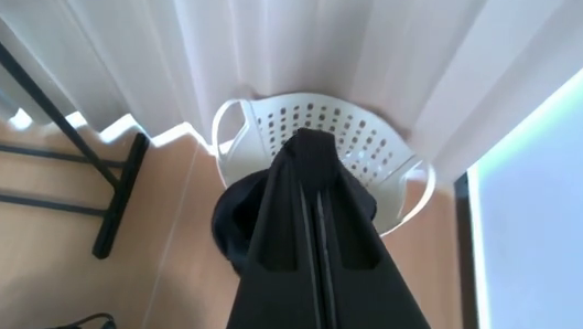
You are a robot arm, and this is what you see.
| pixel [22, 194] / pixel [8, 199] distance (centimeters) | 4.1 |
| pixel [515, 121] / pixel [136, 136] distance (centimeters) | 107.5 |
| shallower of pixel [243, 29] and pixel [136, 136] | pixel [243, 29] |
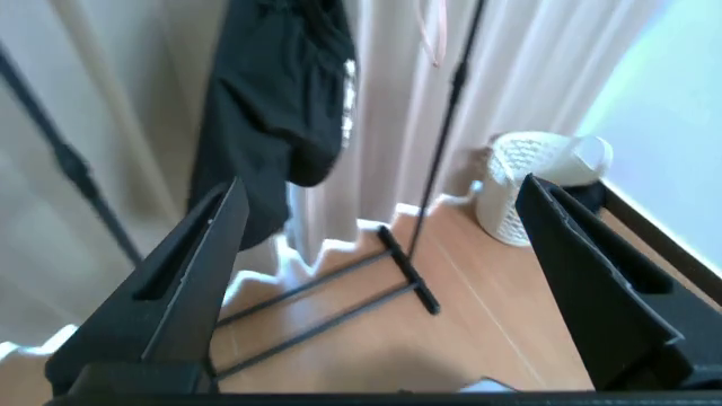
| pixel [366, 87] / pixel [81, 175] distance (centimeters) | 70.5 |
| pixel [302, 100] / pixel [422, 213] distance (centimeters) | 69.5 |
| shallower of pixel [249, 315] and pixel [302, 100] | pixel [302, 100] |
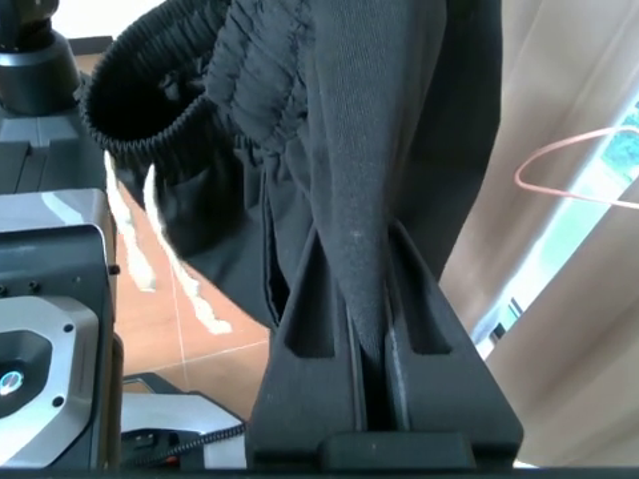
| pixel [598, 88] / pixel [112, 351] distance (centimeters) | 83.6 |
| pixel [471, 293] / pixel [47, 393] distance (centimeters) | 110.5 |
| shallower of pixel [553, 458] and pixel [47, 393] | pixel [47, 393] |
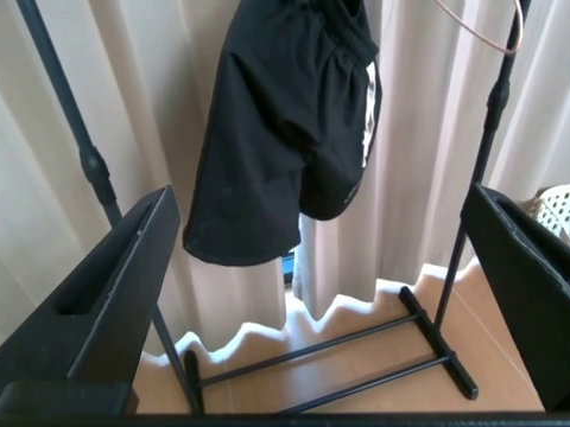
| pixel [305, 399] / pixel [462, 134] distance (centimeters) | 89.8 |
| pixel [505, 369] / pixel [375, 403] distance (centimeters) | 41.7 |
